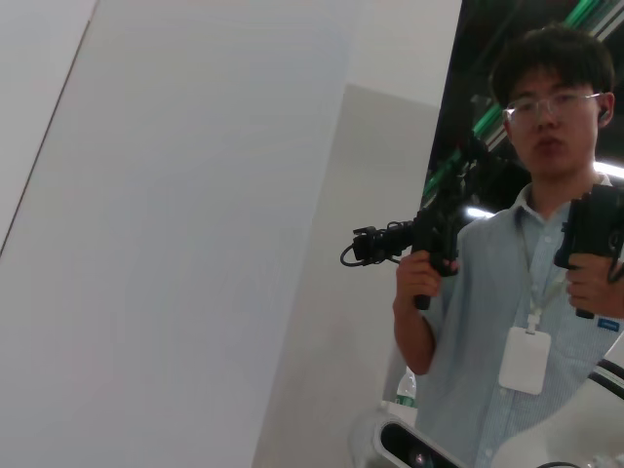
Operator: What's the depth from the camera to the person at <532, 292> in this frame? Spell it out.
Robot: eighty-nine centimetres
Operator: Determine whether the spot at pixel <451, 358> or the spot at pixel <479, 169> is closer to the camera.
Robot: the spot at pixel <451, 358>
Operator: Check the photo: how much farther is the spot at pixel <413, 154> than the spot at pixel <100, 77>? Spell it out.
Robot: one hundred four centimetres
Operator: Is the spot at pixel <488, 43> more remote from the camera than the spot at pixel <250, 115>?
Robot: yes
